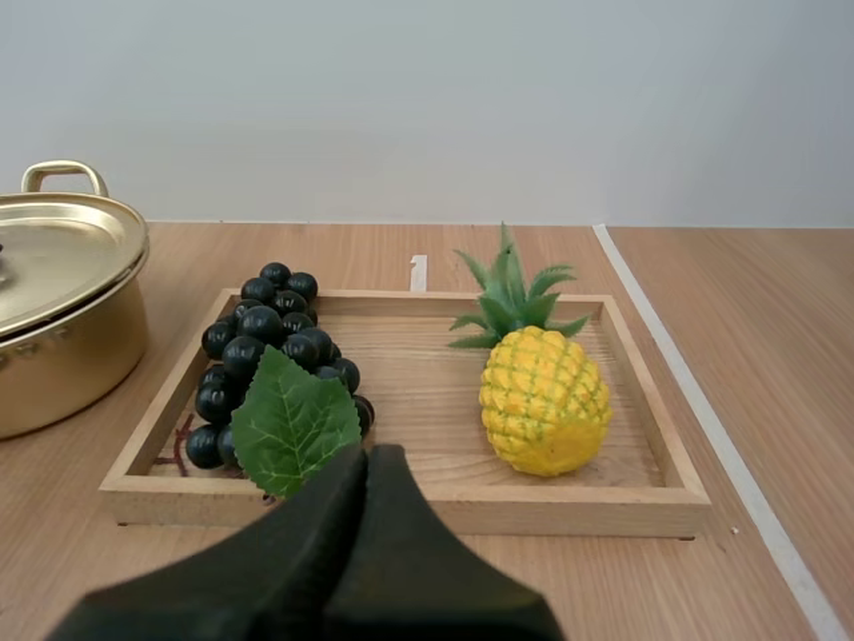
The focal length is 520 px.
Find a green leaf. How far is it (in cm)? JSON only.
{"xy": [295, 419], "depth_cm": 21.9}
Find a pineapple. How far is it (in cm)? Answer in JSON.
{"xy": [543, 401], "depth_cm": 21.2}
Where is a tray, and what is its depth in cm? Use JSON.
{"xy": [521, 512], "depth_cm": 22.1}
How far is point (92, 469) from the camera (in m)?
0.26
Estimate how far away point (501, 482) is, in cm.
24.3
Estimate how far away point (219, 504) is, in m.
0.22
